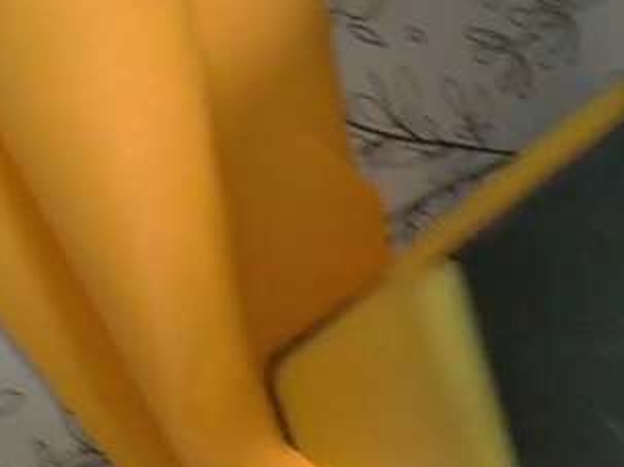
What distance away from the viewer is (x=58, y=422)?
104 millimetres

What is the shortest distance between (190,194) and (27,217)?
2.0 cm

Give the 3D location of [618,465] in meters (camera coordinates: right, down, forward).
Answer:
(0.033, 0.025, 0.080)

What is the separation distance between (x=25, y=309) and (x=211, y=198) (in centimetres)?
2.7

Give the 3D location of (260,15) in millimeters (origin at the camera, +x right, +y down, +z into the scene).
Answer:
(-7, -30, 118)

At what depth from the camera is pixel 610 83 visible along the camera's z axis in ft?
0.499

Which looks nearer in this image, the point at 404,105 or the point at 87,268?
the point at 87,268

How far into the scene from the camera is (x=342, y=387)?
0.322 feet

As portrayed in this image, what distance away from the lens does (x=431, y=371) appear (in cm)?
8.5

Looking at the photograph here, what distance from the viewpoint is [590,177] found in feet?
0.258

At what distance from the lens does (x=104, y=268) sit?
0.097 m

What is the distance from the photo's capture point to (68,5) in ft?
0.310

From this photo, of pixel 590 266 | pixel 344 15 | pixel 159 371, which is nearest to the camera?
pixel 590 266

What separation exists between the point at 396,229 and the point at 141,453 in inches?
2.04

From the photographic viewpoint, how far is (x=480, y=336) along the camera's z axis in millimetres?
82

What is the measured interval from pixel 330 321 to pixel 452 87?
0.051m

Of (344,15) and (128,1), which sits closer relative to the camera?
(128,1)

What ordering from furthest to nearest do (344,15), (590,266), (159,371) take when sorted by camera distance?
(344,15)
(159,371)
(590,266)

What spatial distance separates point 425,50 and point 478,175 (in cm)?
2.2

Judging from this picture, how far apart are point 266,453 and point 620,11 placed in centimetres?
10.8

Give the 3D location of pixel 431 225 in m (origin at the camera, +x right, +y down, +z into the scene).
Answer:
(0.020, -0.001, 0.132)

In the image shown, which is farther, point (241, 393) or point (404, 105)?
point (404, 105)

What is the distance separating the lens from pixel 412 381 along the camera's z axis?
0.288ft
